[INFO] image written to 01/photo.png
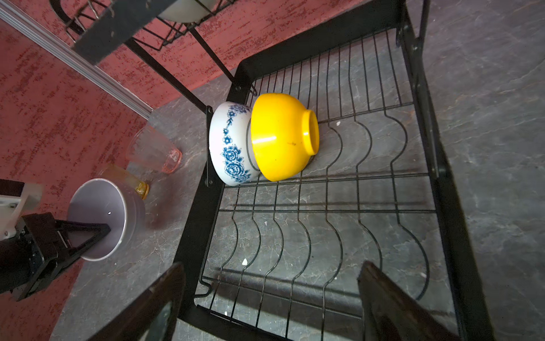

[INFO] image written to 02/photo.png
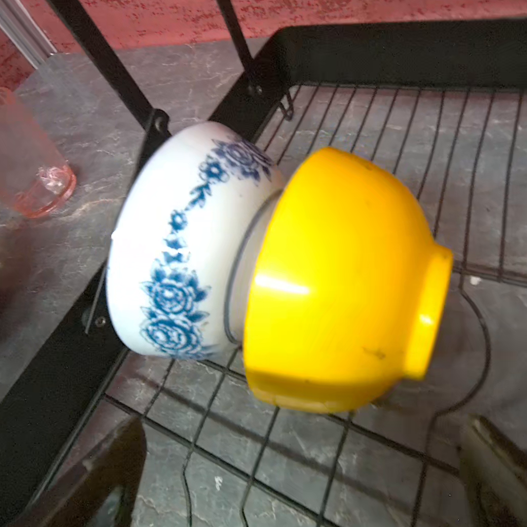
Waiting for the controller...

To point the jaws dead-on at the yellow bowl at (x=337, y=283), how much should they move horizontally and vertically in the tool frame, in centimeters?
1.4 cm right; 2.6 cm up.
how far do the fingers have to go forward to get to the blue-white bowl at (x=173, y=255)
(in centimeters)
About 5.5 cm.
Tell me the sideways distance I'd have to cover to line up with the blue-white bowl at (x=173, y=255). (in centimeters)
4.5 cm left.
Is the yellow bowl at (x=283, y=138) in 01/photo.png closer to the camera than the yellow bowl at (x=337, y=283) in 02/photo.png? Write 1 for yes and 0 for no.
0
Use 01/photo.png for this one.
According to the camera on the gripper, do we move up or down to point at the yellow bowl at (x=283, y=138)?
Up.
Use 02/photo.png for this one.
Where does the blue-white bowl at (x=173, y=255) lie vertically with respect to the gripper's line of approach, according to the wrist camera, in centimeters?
2.3 cm up.
